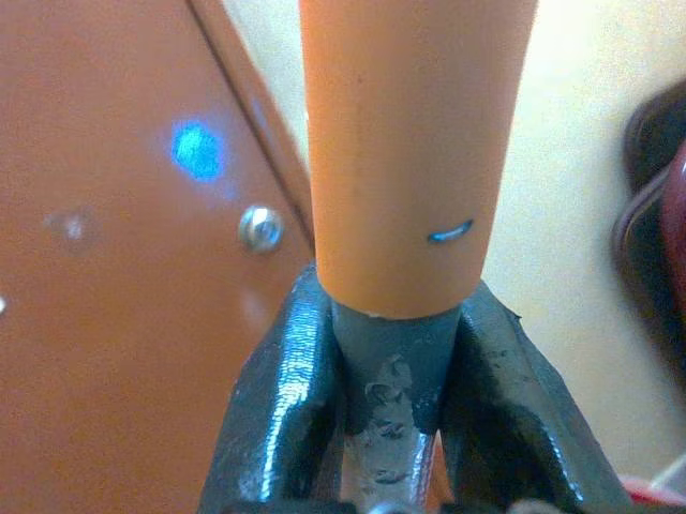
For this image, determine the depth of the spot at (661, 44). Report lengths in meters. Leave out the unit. 0.823
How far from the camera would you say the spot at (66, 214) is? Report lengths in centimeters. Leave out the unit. 51.3
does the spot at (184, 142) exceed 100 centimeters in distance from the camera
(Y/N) N
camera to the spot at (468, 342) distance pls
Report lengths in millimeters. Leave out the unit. 68
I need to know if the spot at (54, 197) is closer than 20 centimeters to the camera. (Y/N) N
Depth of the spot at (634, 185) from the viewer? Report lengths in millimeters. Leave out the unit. 823
